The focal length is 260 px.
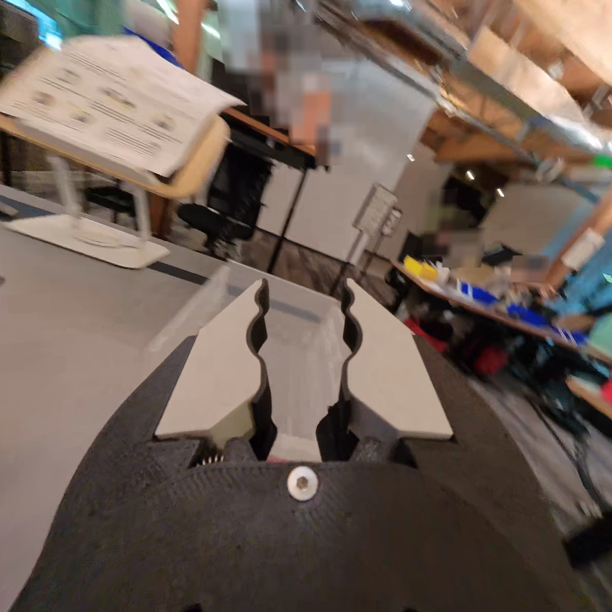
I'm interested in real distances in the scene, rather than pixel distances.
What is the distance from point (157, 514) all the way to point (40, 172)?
430.5 cm

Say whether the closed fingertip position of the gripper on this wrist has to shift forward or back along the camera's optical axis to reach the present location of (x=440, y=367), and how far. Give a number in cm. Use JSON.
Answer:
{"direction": "back", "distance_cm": 7.2}

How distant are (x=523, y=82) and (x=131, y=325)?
4.080m

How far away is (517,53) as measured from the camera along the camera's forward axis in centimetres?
251.3

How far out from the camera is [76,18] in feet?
12.140

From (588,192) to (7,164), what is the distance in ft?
24.892

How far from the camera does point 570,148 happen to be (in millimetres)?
3757

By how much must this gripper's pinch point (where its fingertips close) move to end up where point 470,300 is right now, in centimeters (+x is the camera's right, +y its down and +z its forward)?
(154.0, -3.7, 225.5)

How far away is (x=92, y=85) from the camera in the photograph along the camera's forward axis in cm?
48.2

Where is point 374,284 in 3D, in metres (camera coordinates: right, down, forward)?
(1.238, -0.395, 4.648)

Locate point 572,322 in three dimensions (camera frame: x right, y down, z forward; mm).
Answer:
(2655, 160, 2557)

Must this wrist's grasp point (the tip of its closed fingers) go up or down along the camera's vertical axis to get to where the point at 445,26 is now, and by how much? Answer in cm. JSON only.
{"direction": "up", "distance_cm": 262.6}

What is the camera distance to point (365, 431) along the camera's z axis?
0.232 feet

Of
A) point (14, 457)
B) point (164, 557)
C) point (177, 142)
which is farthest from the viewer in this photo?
point (177, 142)

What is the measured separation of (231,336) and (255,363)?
0.053 ft

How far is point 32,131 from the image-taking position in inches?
16.48

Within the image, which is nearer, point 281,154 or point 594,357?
point 281,154

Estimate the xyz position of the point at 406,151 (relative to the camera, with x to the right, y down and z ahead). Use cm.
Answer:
(168.1, -259.5, 430.5)

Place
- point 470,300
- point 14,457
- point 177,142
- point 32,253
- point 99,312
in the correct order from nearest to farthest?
point 14,457 < point 99,312 < point 32,253 < point 177,142 < point 470,300

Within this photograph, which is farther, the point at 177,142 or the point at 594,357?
the point at 594,357

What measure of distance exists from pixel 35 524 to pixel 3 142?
2.112 meters

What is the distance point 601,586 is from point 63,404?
2.187 metres

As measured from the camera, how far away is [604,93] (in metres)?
2.845

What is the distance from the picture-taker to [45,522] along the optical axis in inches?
7.01

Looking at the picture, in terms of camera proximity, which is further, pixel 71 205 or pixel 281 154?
pixel 281 154

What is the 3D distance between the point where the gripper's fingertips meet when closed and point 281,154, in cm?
171.8

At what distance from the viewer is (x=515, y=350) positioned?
10.725 ft
